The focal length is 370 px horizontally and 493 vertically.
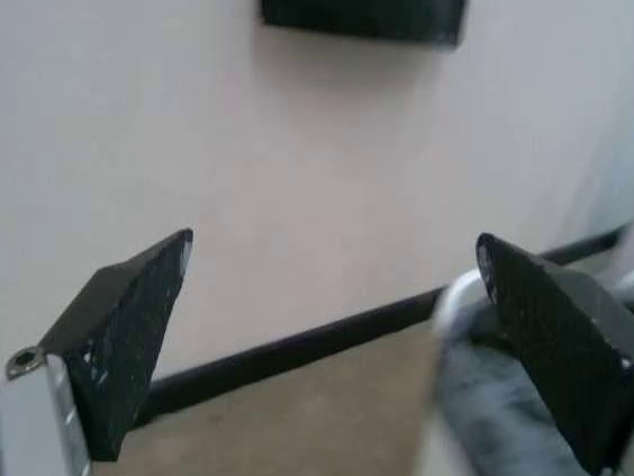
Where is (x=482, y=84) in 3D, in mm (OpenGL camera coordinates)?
(278, 192, -617)

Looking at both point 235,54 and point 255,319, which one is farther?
point 255,319

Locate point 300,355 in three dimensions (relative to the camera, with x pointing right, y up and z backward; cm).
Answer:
(-2.7, -15.0, -61.6)

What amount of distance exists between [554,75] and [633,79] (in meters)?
0.325

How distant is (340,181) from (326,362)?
0.816 feet

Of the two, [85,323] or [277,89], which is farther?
[277,89]

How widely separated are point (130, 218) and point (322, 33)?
268mm

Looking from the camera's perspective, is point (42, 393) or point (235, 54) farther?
point (235, 54)

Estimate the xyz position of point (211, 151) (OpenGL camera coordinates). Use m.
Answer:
(-0.123, 0.076, -0.424)

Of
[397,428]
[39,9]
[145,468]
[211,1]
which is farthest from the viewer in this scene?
[397,428]

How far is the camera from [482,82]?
61.6 cm

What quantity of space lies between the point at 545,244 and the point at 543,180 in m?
0.186

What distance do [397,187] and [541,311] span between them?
0.517 meters

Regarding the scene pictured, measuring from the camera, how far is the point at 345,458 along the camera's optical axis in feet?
1.692

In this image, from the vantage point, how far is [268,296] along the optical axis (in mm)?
544

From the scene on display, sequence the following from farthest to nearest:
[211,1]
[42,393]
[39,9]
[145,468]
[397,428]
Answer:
[397,428]
[145,468]
[211,1]
[39,9]
[42,393]

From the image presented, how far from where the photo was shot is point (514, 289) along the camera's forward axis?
0.109 m

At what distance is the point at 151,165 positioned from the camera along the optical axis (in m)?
0.394

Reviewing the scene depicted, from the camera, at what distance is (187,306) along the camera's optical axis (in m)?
0.478

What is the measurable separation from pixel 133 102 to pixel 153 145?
3.8 cm

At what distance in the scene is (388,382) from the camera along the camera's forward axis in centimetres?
62.7

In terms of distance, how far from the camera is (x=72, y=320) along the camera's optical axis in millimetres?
78

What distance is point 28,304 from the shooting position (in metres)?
0.374
